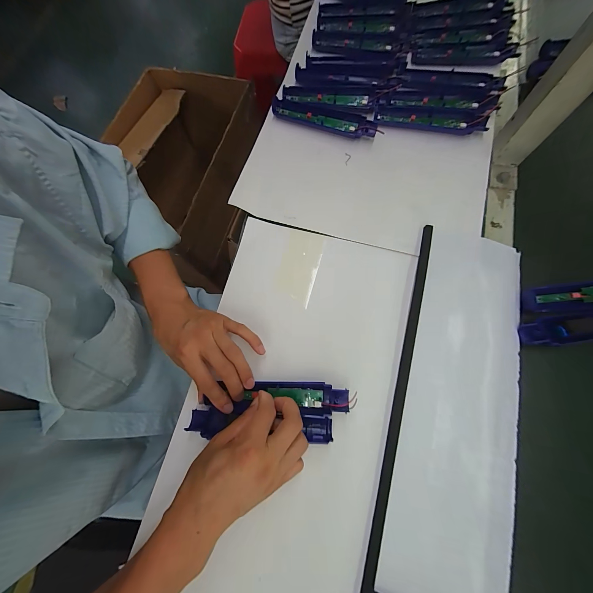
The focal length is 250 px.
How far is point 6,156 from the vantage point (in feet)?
0.656

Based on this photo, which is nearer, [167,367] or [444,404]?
[444,404]

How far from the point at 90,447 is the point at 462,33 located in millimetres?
871

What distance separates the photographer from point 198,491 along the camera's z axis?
22.0 cm

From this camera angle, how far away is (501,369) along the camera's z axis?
1.045 feet

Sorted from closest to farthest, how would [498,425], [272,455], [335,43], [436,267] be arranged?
[272,455] → [498,425] → [436,267] → [335,43]

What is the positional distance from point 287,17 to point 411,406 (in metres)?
1.112

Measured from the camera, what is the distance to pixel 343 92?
437mm

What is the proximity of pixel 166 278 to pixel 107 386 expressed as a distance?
0.468ft

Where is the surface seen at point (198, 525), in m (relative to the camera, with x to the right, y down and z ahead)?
(-0.082, 0.193, 0.215)

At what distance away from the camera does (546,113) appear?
1.063 feet

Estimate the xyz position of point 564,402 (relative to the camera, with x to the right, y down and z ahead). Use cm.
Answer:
(43.2, 17.1, 41.0)

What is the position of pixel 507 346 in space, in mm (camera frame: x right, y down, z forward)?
(270, 64, 326)

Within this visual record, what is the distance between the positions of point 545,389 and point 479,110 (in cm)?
47.5

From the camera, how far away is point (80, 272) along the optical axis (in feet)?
0.863

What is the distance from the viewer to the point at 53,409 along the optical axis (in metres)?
0.218

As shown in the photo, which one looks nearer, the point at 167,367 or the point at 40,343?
the point at 40,343

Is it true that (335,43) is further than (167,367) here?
Yes

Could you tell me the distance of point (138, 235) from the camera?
1.159 feet

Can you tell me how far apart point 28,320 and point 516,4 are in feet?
2.906

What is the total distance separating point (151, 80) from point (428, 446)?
3.981ft

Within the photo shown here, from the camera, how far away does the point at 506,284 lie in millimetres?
343

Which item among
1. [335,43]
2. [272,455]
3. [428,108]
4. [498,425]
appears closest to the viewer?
[272,455]
